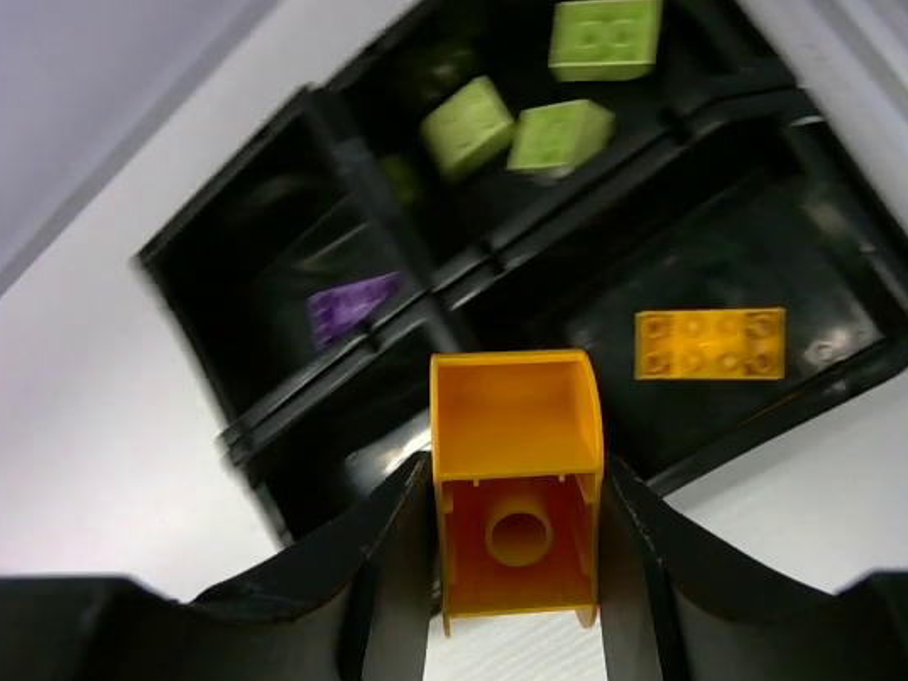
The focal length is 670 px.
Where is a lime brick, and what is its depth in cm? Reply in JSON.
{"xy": [601, 39], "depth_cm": 31.7}
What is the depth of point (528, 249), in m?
0.274
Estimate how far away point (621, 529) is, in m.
0.101
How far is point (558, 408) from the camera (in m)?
0.149
